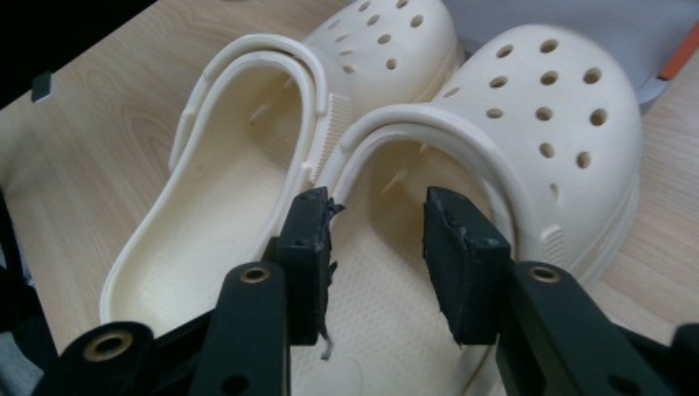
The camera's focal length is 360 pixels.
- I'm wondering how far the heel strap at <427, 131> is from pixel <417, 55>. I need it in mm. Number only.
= 99
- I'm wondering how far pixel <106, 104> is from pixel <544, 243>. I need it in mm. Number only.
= 396
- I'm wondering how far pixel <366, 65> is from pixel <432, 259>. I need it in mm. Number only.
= 116
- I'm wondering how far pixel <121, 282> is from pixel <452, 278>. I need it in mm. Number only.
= 171
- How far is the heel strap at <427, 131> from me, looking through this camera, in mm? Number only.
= 110
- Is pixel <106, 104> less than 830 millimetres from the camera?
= Yes
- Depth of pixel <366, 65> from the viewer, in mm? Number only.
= 179
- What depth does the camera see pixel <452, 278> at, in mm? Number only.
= 83
